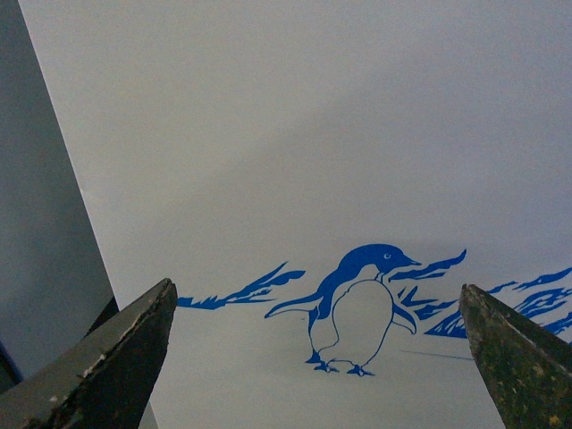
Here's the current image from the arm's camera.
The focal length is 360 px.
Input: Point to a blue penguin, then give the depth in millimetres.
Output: (357,309), 243 millimetres
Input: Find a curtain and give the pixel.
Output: The camera can't see the curtain from here.
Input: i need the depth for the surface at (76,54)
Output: 186 millimetres.
